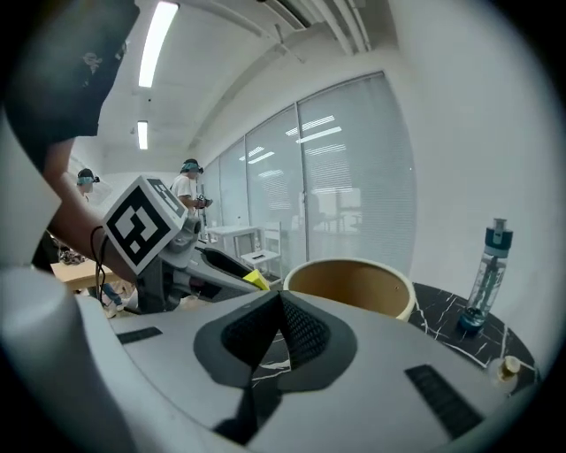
<question>For this image, determine the depth of the spot at pixel (x=341, y=206). Round it.</question>
<answer>49in</answer>
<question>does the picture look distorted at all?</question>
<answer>yes, it has a strong fisheye look with dark, rounded corners.</answer>
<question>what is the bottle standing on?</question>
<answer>it's standing on a black table with white marble-like veins.</answer>
<question>Estimate depth: the point near (x=257, y=280). Round it.</question>
<answer>7in</answer>
<question>what's the real distance the container near (x=354, y=284) to the point near (x=257, y=280)
Round it.</question>
<answer>8in</answer>
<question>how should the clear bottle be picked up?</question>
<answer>grip its body and keep it upright</answer>
